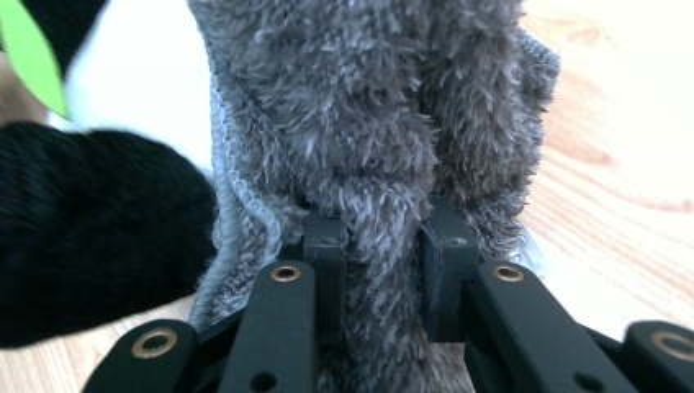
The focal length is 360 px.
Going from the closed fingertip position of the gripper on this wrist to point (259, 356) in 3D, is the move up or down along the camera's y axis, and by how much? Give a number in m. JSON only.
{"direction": "down", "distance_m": 0.016}

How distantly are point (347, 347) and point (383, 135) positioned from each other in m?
0.051

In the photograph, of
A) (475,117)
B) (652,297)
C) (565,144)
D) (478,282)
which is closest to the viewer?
(478,282)

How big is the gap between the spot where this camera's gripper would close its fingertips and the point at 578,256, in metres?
0.091

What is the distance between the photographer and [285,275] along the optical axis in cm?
7.2

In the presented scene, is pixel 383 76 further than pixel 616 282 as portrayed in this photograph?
No

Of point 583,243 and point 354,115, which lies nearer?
point 354,115

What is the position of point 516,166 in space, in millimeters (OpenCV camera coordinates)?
(51, -9, 105)

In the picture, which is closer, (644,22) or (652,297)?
(652,297)

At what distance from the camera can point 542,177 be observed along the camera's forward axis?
15.7 centimetres

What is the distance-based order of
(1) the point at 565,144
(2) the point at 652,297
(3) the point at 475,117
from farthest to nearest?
(1) the point at 565,144
(2) the point at 652,297
(3) the point at 475,117

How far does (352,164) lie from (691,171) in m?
0.154

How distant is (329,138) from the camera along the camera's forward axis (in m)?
0.085

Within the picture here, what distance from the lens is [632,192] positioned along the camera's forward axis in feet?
0.483

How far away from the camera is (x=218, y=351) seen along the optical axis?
6.3 centimetres

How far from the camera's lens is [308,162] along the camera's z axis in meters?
0.088

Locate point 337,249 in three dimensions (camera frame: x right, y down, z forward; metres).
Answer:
(-0.002, 0.011, 0.075)

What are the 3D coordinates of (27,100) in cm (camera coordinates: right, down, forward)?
(-22.9, -6.8, 25.3)

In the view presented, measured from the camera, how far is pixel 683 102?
6.28 inches

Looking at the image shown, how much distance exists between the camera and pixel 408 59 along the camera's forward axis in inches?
3.21

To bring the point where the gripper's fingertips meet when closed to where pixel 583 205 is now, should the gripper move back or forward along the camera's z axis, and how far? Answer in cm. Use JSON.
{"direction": "forward", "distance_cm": 3.7}

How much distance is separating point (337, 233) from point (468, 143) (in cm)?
4.3

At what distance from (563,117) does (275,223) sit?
0.150m

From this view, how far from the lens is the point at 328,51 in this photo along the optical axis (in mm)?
79

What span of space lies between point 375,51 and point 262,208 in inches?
1.86

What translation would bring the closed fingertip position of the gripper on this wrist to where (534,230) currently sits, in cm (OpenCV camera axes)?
(7.0, 0.8, 3.6)
